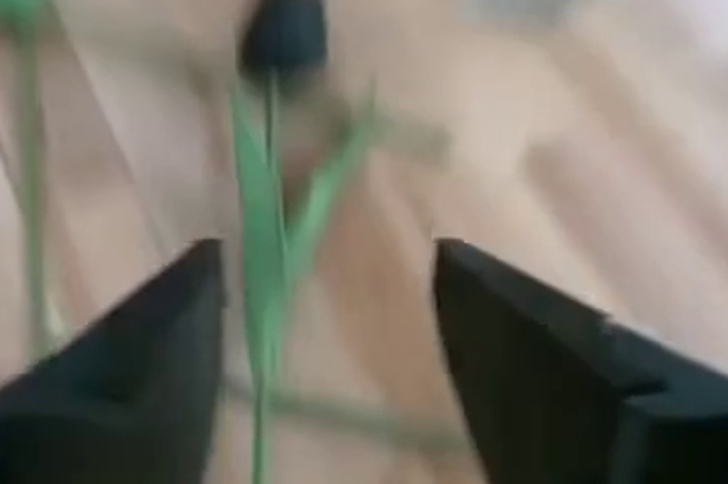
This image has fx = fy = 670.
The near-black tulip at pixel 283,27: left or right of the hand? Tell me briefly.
For the near-black tulip at pixel 283,27, it's left.
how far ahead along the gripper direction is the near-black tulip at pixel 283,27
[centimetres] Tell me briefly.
16.4 centimetres in the pointing direction.
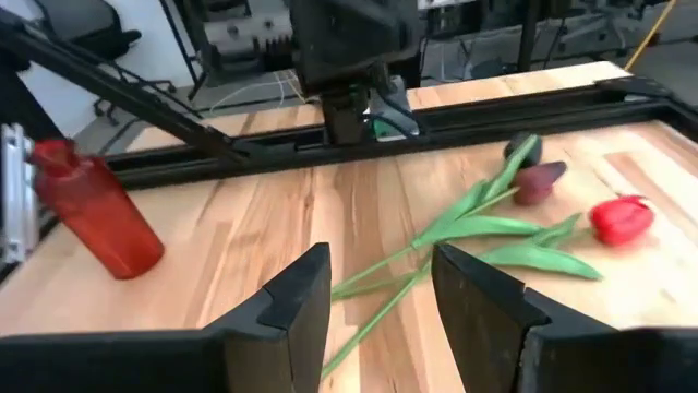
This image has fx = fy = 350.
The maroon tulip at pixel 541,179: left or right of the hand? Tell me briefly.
For the maroon tulip at pixel 541,179, it's right.
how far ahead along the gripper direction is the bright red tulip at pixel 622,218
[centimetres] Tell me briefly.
15.7 centimetres in the pointing direction.
